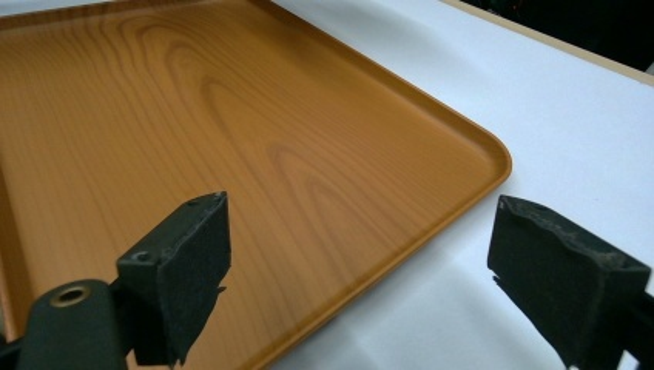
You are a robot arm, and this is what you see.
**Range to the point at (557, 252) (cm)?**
7.3

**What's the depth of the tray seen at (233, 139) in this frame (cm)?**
22.5

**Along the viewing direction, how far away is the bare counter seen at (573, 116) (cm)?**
27.8

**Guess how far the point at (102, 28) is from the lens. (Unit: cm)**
32.1

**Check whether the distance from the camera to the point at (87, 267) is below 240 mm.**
Yes

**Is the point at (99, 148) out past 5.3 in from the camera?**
Yes

